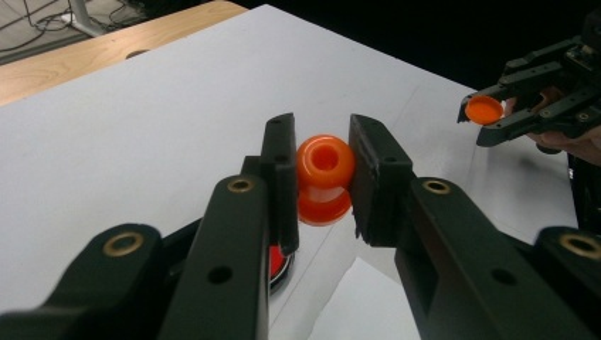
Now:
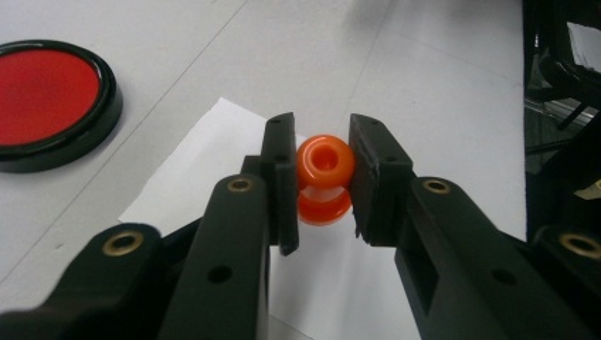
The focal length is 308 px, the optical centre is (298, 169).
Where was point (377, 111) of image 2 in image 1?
hidden
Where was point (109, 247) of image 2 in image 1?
on the gripper
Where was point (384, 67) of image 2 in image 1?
hidden
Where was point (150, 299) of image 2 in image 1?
on the gripper
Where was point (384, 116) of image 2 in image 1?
hidden
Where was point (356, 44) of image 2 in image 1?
hidden
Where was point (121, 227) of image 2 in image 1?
on the gripper
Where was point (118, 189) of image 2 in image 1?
[299, 328]
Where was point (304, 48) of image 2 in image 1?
hidden
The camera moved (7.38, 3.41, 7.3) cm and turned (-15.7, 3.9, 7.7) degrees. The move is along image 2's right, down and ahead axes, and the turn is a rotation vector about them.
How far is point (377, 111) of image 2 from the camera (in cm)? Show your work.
Same point in image 1: hidden, so can't triangulate
Depth ≈ 17.7 cm
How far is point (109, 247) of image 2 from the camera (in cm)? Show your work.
Same point in image 1: it moves with the camera, so can't triangulate
Depth ≈ 5.7 cm
